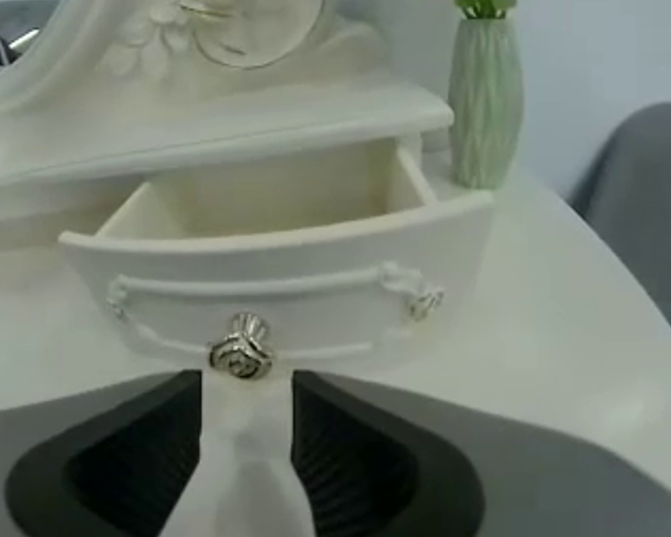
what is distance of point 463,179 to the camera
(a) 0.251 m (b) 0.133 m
a
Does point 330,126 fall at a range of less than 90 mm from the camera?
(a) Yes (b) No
b
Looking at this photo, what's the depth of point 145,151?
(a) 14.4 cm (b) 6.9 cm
a
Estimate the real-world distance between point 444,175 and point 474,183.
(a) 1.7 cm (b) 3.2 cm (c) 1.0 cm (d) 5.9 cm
b
